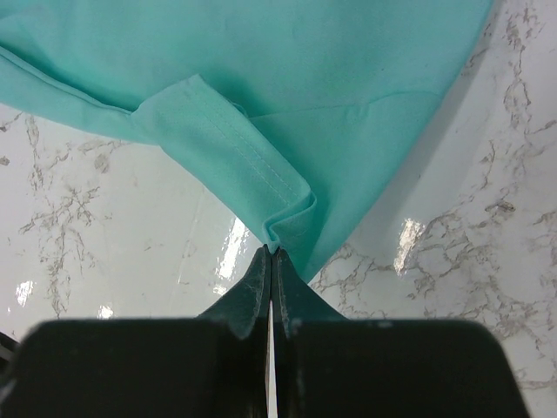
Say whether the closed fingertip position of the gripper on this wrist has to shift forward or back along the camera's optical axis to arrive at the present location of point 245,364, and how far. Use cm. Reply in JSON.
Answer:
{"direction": "back", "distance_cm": 10.1}

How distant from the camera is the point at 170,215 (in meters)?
0.225

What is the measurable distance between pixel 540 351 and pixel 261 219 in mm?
160

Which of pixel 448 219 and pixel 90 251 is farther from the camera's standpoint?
pixel 90 251

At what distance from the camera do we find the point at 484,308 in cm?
17.8

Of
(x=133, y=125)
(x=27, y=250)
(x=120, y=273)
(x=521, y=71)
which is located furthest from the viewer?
(x=27, y=250)

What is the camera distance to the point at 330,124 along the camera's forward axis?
19.7 centimetres

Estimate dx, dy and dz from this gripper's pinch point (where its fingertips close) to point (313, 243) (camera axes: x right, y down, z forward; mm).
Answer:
(24, -1, 51)

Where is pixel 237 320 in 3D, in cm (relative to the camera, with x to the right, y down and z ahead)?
(-0.9, 2.5, 7.6)

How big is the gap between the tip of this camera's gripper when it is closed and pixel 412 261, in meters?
0.085

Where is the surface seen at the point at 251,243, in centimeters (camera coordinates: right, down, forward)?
(-1.5, 2.1, 21.0)

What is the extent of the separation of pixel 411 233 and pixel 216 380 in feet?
0.555

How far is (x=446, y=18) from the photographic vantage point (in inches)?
6.57

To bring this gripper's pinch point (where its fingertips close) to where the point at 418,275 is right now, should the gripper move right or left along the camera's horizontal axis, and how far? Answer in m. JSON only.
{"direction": "right", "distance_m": 0.079}

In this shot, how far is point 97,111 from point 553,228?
0.273 metres

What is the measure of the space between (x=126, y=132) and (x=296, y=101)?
11.3 cm

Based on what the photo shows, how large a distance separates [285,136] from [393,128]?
0.062 m

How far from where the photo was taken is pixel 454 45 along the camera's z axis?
16.7cm

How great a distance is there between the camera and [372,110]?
0.188 meters

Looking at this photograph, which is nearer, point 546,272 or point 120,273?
point 546,272

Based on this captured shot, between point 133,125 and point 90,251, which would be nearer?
point 133,125

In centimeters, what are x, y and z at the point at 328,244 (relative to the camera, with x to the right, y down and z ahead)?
(3.0, 2.0, 19.7)

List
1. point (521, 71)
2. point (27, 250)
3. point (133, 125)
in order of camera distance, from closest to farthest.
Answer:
point (521, 71) < point (133, 125) < point (27, 250)

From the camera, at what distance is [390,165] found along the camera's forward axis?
7.23 inches

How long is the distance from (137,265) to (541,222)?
0.241 metres

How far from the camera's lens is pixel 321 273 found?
0.201 metres

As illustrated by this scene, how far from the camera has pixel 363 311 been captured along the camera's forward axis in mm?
196
